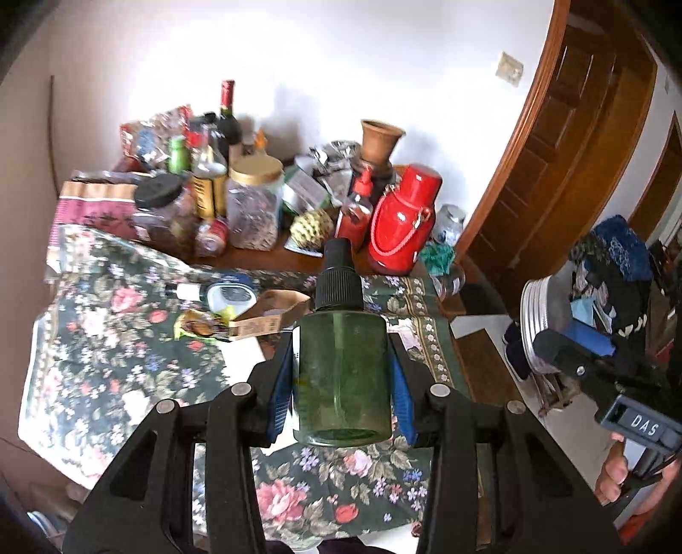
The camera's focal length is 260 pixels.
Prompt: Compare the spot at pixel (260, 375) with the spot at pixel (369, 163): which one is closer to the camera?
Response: the spot at pixel (260, 375)

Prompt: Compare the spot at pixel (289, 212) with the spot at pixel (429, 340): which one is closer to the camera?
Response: the spot at pixel (429, 340)

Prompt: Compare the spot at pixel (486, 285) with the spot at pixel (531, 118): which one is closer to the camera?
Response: the spot at pixel (531, 118)

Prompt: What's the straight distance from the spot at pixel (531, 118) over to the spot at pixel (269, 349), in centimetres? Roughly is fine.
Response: 94 cm

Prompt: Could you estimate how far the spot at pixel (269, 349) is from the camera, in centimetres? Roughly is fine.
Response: 35 cm

